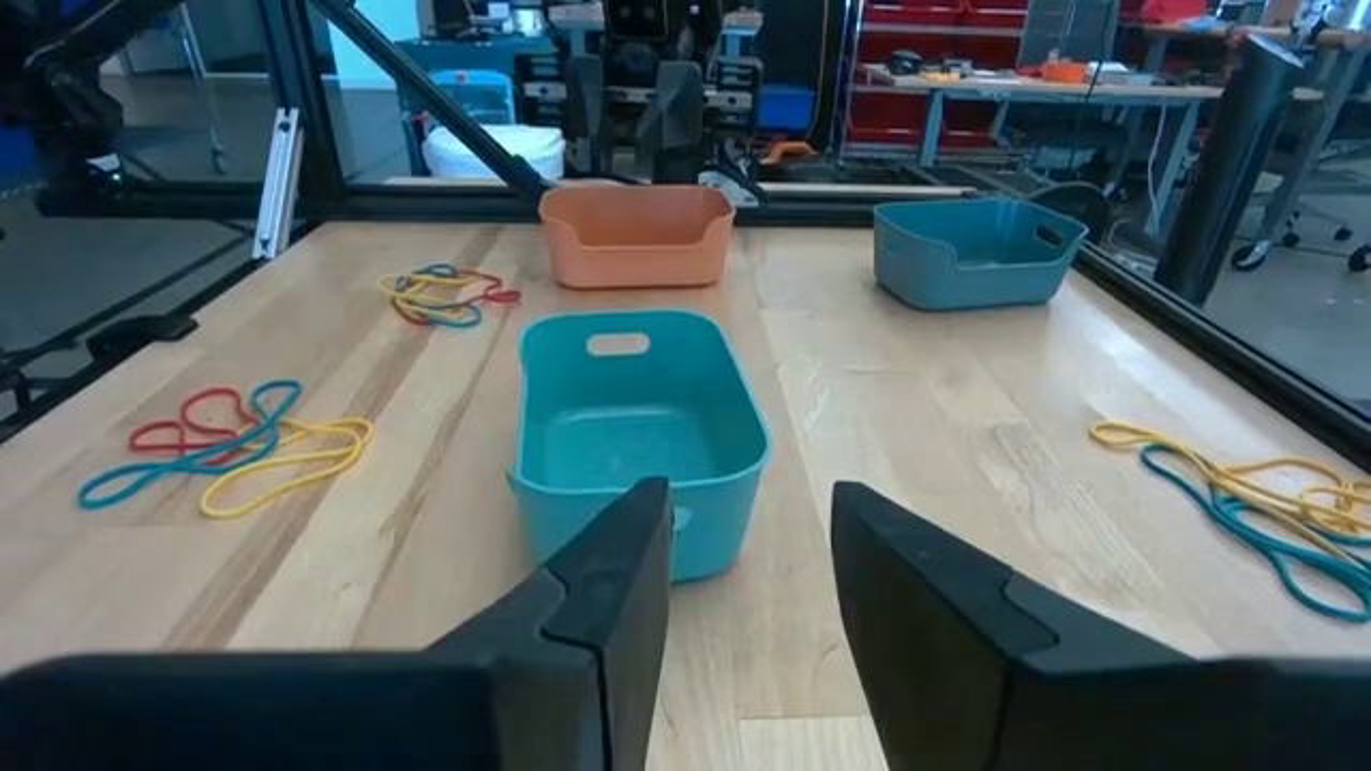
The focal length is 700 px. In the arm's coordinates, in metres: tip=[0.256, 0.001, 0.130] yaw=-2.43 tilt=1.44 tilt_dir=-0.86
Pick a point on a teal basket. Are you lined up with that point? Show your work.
Teal basket: at (639, 407)
Where the gripper would land if lowered vertically: below the picture
Gap right in the picture: about -0.038 m
Gap up in the picture: about 0.255 m
Picture right, in the arm's axes = (cos(yaw), sin(yaw)) = (cos(-2.43), sin(-2.43)) = (-0.757, -0.653)
Picture up, in the arm's axes = (-sin(yaw), cos(yaw)) = (0.653, -0.757)
Move = gap right * picture right + gap up * picture up = -0.038 * (-0.757, -0.653) + 0.255 * (0.653, -0.757) = (0.195, -0.168) m
Target = tip + move = (0.256, 0.001) + (0.195, -0.168) = (0.451, -0.167) m
Distance to move = sqrt(0.195^2 + (-0.168)^2) = 0.257 m
Lined up (within 0.02 m)? 0.257 >= 0.02, so no
